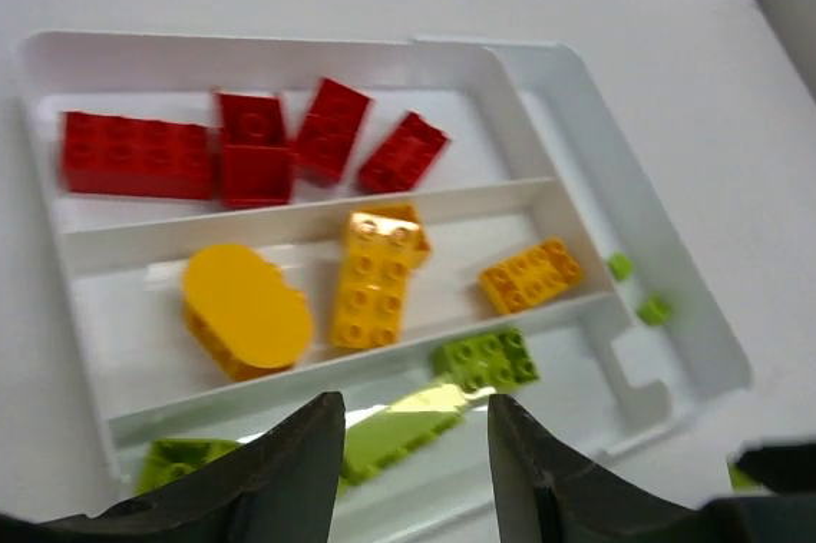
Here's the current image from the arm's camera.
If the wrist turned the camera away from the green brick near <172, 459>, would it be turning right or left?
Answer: right
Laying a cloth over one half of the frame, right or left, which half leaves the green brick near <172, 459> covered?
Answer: left
